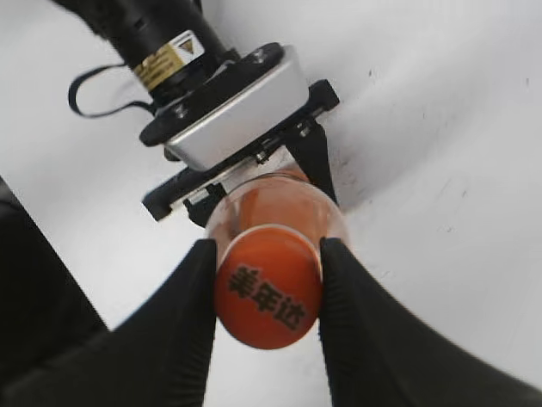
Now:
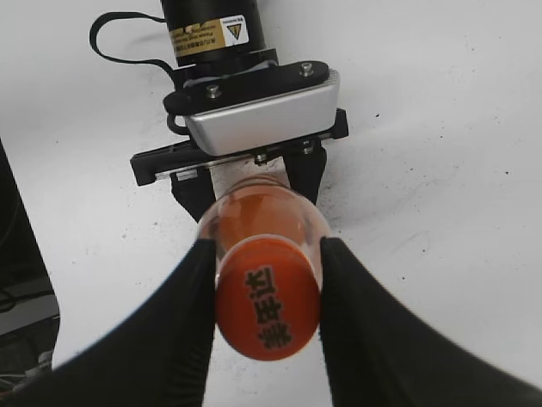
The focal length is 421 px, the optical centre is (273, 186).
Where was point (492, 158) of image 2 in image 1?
[505, 72]
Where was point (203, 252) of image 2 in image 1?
on the gripper
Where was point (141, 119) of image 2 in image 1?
[145, 161]
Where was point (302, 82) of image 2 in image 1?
[259, 69]
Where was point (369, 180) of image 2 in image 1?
[384, 140]
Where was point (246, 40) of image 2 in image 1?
[202, 51]
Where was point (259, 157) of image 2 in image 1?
[258, 155]
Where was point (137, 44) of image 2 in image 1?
[117, 93]
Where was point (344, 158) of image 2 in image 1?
[352, 127]
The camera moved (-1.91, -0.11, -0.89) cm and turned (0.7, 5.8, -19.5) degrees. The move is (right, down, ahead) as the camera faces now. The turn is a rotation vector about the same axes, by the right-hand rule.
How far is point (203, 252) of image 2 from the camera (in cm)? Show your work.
Match in image 1: it moves with the camera, so can't triangulate
Depth: about 10.7 cm
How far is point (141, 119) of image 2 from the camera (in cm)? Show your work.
Match in image 1: (145, 161)
Lens distortion: small
Without the rotation = (145, 161) rotated by (-0.7, -5.8, 19.5) degrees = (113, 115)
Parallax in x = 113 - 141 = -28 px
Pixels from centre = 113 - 273 = -160 px
Depth = (focal length * move right - pixels from centre * move ahead) / parallax = (421 * (-1.91) - (-160) * (-0.89)) / (-28) = (-804.11 - 142.4) / (-28) = -946.51 / (-28) = 33.8 cm
